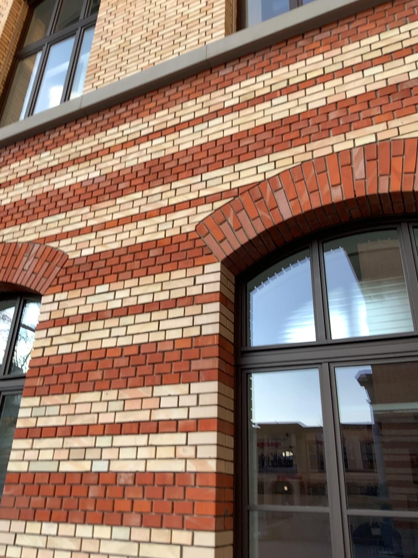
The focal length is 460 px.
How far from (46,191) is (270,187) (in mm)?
2196

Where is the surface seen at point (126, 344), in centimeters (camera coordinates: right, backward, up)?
(-55, -308, -48)

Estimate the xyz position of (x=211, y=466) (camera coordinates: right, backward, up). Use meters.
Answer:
(0.02, -2.52, -1.05)

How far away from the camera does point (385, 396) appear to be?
12.3ft

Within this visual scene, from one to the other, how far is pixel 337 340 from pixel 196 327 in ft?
2.83

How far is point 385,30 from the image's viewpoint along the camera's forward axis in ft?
10.4

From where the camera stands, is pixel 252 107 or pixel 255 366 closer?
pixel 255 366

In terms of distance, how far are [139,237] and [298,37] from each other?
1.97 meters

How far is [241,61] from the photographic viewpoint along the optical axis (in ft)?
12.3

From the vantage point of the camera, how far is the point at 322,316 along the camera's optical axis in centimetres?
292

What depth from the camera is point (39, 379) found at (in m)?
3.32

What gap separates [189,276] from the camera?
3.07 metres

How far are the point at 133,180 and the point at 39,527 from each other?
2.51m

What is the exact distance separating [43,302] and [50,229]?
0.70m

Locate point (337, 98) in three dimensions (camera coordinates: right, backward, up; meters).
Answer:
(0.88, -3.15, 1.19)

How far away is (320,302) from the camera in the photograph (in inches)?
116

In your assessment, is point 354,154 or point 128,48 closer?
point 354,154

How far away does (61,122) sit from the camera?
457 cm

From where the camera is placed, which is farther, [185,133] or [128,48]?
[128,48]

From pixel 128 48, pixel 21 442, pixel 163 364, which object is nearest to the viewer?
pixel 163 364

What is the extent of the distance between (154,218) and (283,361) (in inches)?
56.0

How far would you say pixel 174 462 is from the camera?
2.61 m

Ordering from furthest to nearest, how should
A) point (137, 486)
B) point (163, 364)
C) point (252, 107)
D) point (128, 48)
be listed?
point (128, 48)
point (252, 107)
point (163, 364)
point (137, 486)
